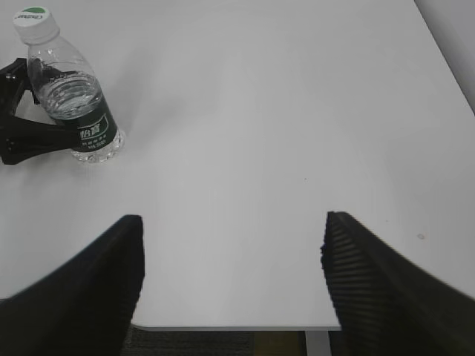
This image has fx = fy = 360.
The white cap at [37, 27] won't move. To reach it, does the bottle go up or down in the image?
up

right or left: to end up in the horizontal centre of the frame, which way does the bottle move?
right

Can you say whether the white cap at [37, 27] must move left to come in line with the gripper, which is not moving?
nope

